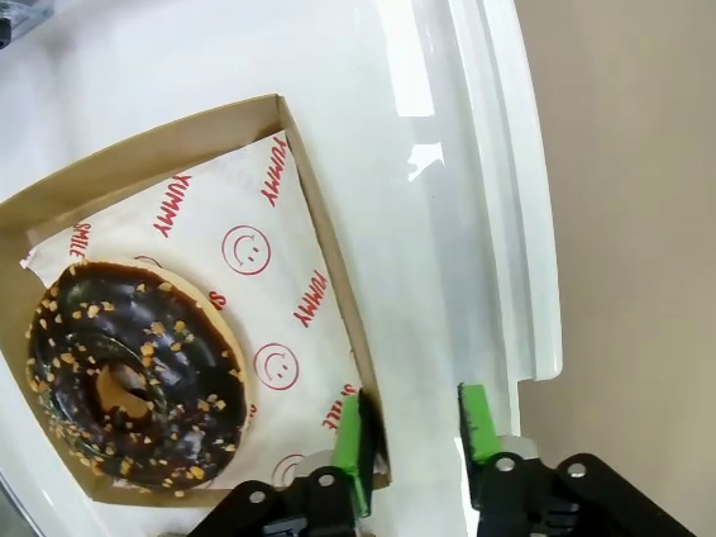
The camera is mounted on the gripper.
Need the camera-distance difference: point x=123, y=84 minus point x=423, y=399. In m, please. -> -0.029 metres
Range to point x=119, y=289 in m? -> 0.135 metres
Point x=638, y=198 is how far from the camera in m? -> 0.146 metres
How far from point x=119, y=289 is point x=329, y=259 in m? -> 0.070 metres
